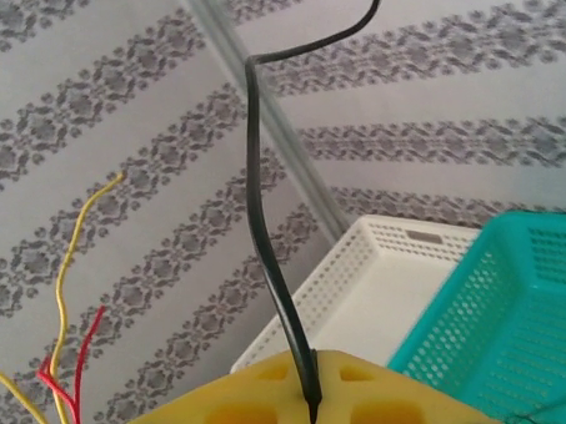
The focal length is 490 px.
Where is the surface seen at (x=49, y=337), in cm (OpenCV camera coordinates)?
(-32.1, 17.2, 70.1)

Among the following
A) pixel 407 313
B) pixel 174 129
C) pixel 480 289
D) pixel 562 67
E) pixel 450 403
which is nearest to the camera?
pixel 450 403

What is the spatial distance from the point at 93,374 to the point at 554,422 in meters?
0.609

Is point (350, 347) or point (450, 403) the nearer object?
point (450, 403)

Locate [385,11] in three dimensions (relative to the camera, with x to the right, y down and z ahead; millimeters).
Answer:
(120, -235, 560)

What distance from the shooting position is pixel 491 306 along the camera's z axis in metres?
0.609

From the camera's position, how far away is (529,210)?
0.624 metres

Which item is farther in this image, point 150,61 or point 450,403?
point 150,61

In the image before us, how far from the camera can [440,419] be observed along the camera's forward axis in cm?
6.6

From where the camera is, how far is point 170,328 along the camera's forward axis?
80.8 centimetres

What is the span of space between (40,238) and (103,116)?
0.187 m

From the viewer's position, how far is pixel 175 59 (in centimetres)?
75.6

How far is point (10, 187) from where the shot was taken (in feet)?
2.132

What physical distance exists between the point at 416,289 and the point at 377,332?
89 mm

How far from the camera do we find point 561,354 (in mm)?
550

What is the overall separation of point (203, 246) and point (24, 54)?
0.378 metres

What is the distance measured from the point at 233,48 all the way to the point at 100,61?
0.206 m

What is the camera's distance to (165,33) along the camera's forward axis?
0.742 m

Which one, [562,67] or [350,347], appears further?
[350,347]

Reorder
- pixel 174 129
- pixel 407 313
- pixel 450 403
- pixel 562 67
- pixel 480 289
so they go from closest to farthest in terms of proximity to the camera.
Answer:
pixel 450 403 < pixel 562 67 < pixel 480 289 < pixel 407 313 < pixel 174 129

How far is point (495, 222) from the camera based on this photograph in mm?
620

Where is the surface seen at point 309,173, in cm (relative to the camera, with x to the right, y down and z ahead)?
(5.0, -7.1, 91.2)

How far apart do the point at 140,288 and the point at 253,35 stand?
42.8 cm
